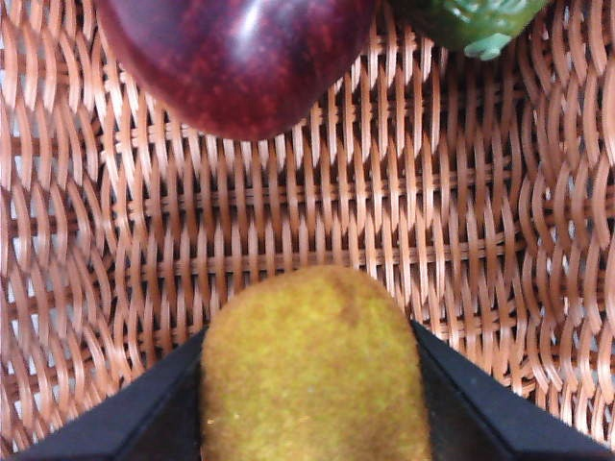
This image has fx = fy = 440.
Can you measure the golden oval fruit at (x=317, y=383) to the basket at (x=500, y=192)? roughly 83 mm
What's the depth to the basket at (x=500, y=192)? Maybe 132 mm.
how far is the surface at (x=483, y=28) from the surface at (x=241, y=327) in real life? Just about 84 mm.
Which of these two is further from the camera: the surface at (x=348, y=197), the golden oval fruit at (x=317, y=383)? The surface at (x=348, y=197), it's more distant.
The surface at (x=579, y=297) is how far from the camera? I'd estimate 116 mm.
